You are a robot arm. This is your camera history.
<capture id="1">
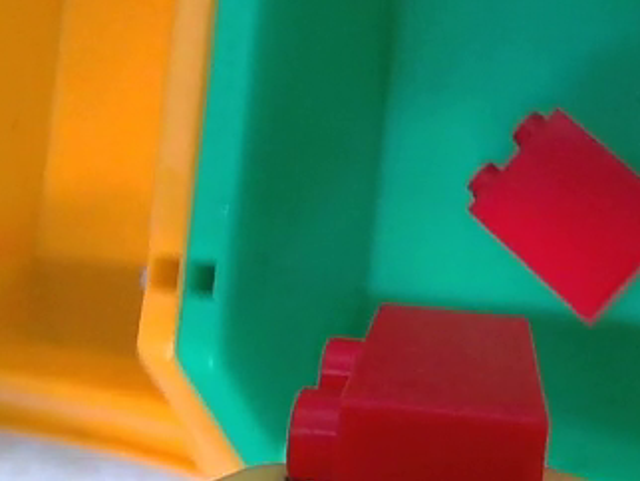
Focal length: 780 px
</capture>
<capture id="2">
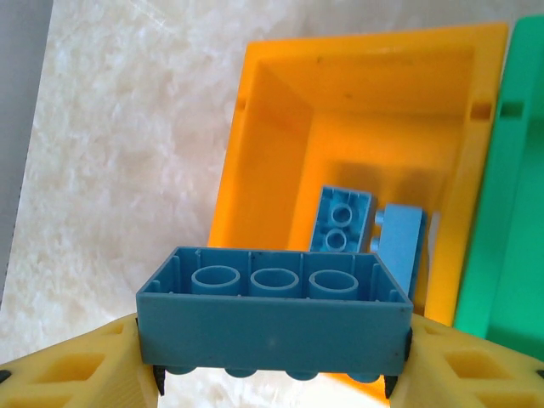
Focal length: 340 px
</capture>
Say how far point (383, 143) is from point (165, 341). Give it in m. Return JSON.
{"answer_m": 0.184}
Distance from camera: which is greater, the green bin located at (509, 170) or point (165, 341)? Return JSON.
{"answer": "green bin located at (509, 170)"}
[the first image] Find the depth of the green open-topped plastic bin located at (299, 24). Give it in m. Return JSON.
{"answer_m": 0.170}
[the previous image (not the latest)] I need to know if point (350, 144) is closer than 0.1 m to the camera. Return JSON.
{"answer": false}
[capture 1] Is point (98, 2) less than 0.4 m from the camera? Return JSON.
{"answer": true}
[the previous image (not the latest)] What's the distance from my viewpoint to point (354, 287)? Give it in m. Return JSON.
{"answer_m": 0.215}
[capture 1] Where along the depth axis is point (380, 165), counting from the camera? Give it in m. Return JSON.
{"answer_m": 0.223}
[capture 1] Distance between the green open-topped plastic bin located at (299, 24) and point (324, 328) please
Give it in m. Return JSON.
{"answer_m": 0.075}
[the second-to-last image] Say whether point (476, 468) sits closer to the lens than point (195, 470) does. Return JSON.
{"answer": true}
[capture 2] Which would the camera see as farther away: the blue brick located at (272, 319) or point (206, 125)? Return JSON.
{"answer": "point (206, 125)"}
